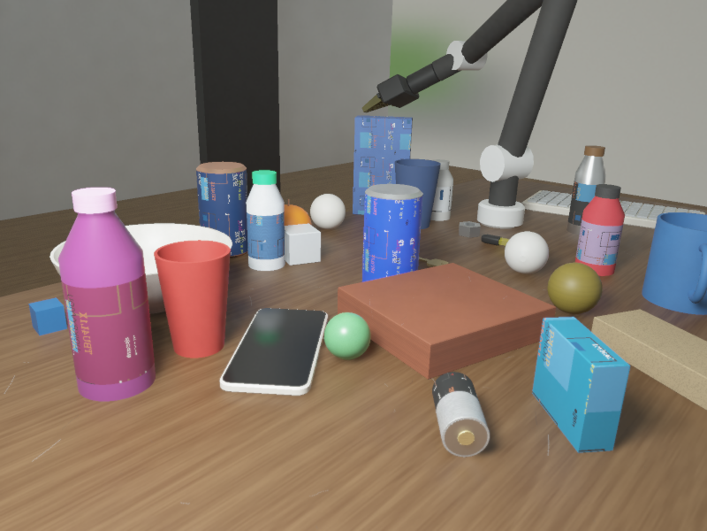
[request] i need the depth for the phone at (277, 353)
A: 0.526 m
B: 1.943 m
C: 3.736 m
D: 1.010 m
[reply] A
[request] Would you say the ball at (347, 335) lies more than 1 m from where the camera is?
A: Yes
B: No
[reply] B
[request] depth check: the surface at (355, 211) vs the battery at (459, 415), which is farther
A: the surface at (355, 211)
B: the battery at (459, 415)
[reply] A
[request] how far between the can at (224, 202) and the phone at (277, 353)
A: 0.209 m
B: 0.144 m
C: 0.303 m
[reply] C
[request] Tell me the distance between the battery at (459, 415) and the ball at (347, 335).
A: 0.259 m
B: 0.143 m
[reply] B
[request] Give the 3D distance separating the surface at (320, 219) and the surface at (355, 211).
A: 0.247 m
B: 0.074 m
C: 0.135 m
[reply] C
